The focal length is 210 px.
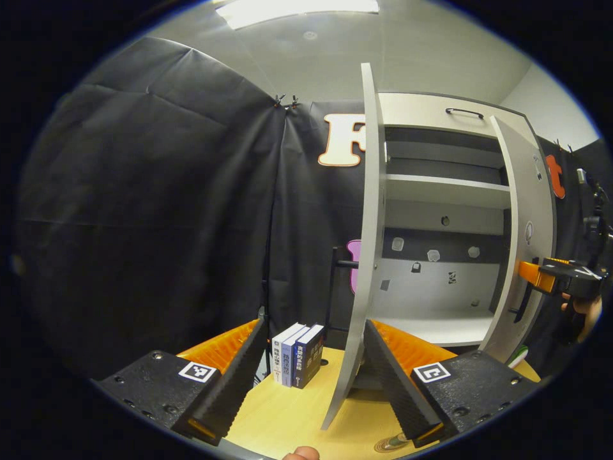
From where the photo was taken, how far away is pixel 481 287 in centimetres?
49.0

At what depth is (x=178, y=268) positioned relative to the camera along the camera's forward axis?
0.486m

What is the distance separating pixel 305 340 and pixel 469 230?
0.667 metres

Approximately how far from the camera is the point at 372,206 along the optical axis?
188 millimetres

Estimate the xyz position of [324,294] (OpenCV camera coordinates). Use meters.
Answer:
(0.069, 0.292, 0.780)

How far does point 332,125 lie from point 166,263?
33.02 inches

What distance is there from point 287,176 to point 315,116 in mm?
358

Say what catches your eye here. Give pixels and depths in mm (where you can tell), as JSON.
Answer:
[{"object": "dark handle", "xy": [464, 113], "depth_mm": 329}, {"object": "white cabinet", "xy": [444, 191], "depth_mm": 461}, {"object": "coaster", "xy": [386, 446]}, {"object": "wooden table", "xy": [292, 415]}]

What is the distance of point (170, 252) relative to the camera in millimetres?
460

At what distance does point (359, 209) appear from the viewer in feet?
2.389

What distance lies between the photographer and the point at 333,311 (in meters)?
0.761

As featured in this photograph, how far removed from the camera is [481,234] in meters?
0.515

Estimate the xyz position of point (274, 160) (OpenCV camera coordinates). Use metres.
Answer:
(-0.144, -0.346, 0.847)

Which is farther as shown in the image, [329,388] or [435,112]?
[329,388]

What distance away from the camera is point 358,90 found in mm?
754

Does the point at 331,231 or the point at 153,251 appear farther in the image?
the point at 331,231

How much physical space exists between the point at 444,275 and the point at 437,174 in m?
0.405

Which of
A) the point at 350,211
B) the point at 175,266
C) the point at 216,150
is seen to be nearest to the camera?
the point at 175,266
